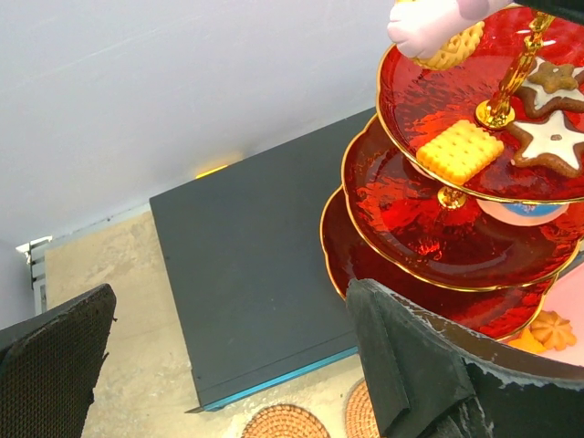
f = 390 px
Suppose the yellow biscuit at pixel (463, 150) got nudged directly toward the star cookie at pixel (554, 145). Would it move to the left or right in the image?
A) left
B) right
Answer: B
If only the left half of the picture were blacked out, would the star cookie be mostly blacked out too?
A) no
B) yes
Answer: A
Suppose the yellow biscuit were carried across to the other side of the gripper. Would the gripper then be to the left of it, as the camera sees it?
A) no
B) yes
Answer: A
